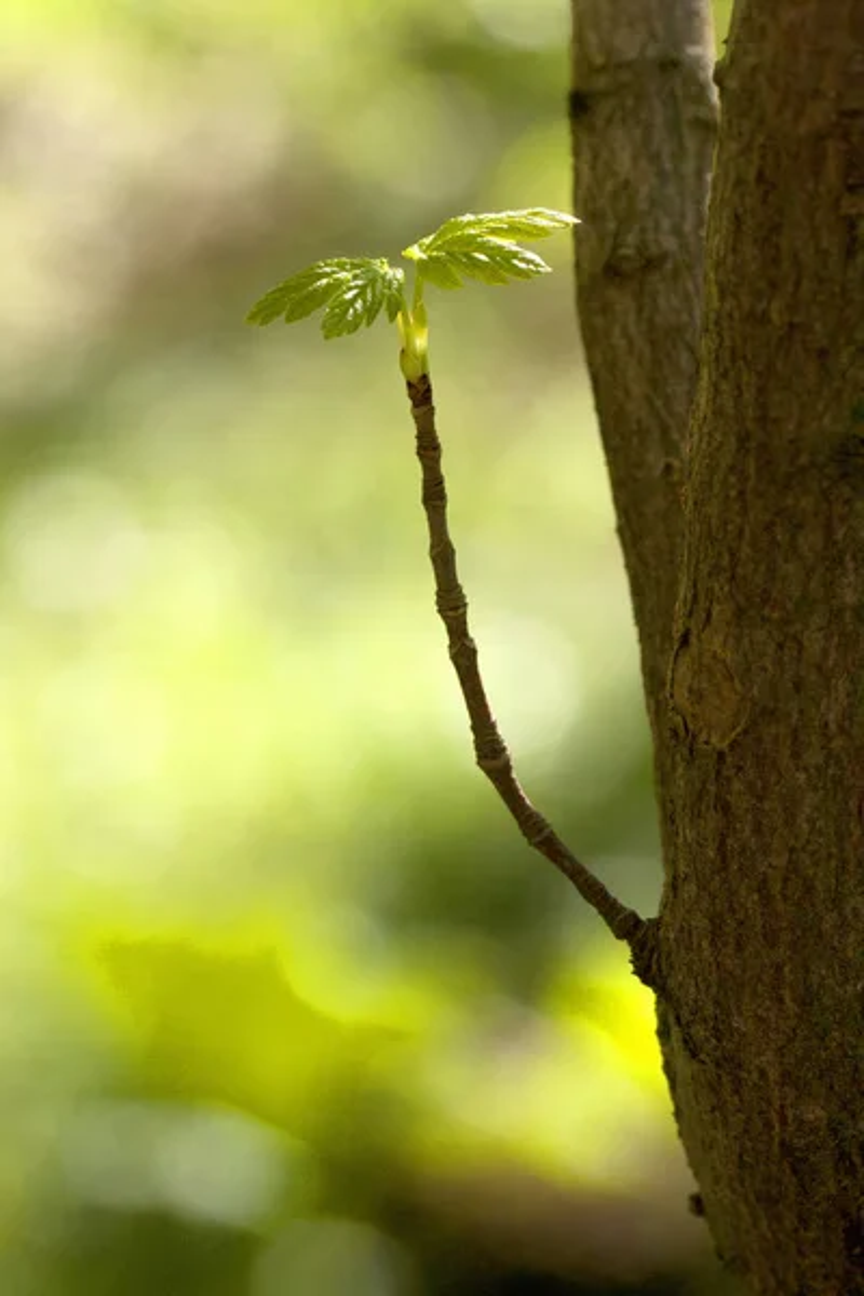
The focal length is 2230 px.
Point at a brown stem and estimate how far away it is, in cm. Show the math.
Location: (478, 694)
Edges: (409, 383), (638, 970)
Span in pixels = √((638 - 409)² + (970 - 383)²) = 630 px
Actual span ≈ 9.6 cm
Depth = focal length × actual span / span in pixels = 2230 × 9.6 / 630 = 34.0 cm
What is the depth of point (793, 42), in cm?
27.6
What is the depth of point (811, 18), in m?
0.274
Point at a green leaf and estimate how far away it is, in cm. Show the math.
Location: (487, 247)
Edges: (411, 260), (575, 223)
Span in pixels = √((575 - 411)² + (260 - 223)²) = 168 px
Actual span ≈ 2.3 cm
Depth = focal length × actual span / span in pixels = 2230 × 2.3 / 168 = 30.5 cm
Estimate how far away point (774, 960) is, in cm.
32.5
